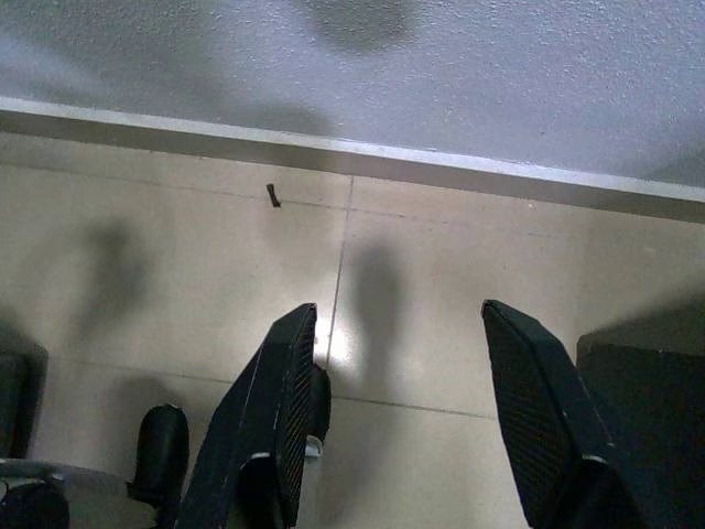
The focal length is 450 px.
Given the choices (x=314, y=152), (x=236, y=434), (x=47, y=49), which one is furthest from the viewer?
(x=314, y=152)

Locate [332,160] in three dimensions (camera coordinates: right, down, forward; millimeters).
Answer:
(-31, -146, 656)

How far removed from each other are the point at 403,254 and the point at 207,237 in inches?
12.10

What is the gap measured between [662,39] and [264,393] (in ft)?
1.30

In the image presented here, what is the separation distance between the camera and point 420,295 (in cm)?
69.5

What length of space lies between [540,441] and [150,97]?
23.26 inches

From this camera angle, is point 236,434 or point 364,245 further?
point 364,245

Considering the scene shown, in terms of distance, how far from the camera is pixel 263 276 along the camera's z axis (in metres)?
0.69

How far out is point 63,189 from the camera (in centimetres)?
70.1

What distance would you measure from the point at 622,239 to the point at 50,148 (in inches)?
36.53

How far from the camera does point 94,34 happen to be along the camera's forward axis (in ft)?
1.39

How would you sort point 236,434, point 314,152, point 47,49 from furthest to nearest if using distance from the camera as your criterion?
point 314,152
point 47,49
point 236,434

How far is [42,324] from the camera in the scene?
26.49 inches

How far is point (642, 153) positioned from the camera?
526 mm

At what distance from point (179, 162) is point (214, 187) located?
71mm

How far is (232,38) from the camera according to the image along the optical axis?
1.311ft

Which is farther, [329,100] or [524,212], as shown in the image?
[524,212]

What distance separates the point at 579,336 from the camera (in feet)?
2.28

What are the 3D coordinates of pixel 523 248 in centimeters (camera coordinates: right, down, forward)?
(27.1, -1.8, 70.9)

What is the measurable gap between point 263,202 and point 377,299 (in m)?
0.23

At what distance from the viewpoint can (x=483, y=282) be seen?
0.70 meters

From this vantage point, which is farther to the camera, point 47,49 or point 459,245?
point 459,245

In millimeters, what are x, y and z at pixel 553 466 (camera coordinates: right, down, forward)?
(32, 33, 72)
